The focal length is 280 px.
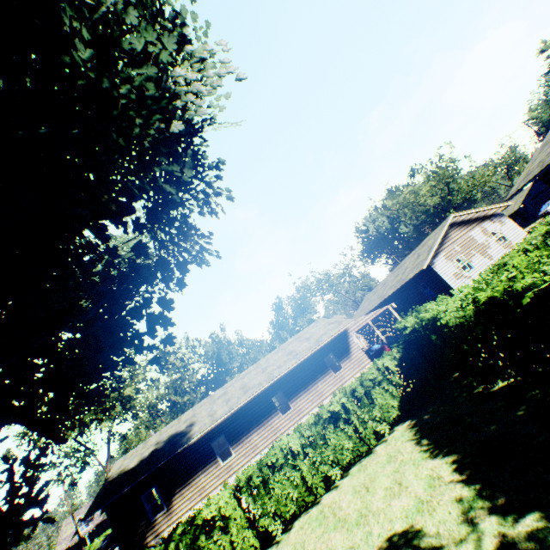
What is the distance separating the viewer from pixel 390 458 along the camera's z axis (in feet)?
29.7

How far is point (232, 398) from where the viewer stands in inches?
818

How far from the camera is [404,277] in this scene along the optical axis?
26250 millimetres

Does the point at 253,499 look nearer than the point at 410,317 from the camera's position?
Yes

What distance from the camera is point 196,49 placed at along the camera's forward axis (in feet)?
27.0

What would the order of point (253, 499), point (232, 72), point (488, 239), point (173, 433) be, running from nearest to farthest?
point (232, 72) < point (253, 499) < point (173, 433) < point (488, 239)

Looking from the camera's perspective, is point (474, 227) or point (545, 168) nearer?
point (545, 168)

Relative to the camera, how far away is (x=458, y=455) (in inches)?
273

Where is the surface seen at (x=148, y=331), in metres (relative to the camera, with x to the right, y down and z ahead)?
(-5.32, 2.36, 11.53)

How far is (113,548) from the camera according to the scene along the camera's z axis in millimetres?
36312

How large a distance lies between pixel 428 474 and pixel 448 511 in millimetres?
1520

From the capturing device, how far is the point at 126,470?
19.2m

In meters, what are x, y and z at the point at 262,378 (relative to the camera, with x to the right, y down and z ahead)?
(-0.96, 7.95, 21.11)

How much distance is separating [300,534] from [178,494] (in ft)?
42.6

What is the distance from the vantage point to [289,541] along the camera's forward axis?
8.66 metres

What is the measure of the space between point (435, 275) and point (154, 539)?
2705 centimetres

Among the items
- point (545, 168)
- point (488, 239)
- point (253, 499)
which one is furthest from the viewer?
point (488, 239)

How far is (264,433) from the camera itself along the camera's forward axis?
1944 cm

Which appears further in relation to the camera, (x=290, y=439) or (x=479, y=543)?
(x=290, y=439)

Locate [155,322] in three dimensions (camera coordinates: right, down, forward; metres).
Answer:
(-5.08, 2.02, 11.66)

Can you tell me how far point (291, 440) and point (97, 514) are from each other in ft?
225

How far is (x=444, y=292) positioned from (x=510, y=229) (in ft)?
30.4

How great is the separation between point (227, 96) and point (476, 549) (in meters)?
13.4
